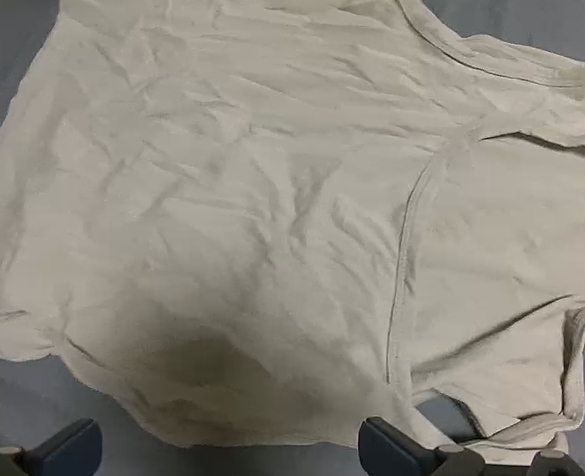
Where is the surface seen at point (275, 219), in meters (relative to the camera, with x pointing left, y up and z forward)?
(0.010, 0.011, 0.274)

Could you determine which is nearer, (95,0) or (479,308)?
(479,308)

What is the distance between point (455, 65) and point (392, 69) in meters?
0.043

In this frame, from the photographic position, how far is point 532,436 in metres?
0.204

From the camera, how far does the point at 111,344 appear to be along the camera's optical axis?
27.0 centimetres

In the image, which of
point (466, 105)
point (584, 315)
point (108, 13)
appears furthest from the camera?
point (108, 13)

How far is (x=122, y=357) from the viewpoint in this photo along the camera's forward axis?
26.6 centimetres

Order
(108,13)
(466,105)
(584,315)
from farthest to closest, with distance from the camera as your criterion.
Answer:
(108,13) > (466,105) > (584,315)

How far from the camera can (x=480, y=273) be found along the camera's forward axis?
0.247 meters

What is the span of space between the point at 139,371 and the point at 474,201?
225mm

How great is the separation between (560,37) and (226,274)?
313 mm

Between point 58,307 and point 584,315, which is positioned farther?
point 58,307

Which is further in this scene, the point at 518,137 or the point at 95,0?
the point at 95,0

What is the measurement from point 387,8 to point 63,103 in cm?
25.7

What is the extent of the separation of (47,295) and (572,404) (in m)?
0.341

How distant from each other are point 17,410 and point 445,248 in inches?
12.01

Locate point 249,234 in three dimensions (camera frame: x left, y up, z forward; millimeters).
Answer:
(25, 2, 274)

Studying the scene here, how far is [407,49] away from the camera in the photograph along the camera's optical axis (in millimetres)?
288

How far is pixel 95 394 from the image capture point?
0.881 ft

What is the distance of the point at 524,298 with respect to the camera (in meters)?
0.240

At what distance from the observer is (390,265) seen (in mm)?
256

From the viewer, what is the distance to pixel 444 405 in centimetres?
23.0

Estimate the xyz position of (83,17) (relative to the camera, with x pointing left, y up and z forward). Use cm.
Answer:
(17.9, 20.9, 35.9)
